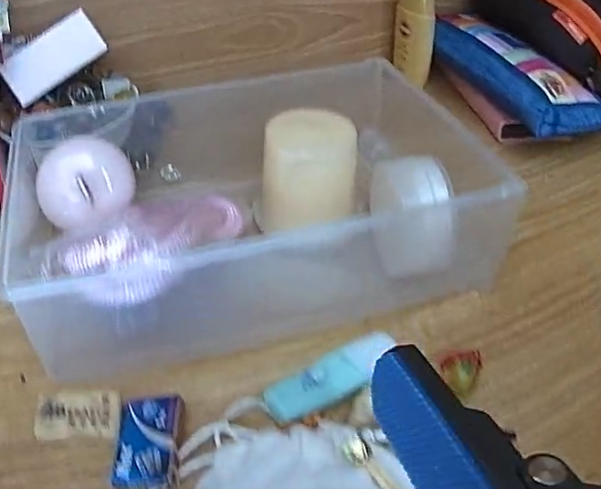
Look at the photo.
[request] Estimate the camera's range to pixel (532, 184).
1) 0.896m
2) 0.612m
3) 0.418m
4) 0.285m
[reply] 3)
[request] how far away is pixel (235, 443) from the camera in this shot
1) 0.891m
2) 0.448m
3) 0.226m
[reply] 3)
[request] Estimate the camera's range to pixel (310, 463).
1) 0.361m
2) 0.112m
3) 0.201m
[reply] 3)
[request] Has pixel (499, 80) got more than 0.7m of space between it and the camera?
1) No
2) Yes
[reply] 1)
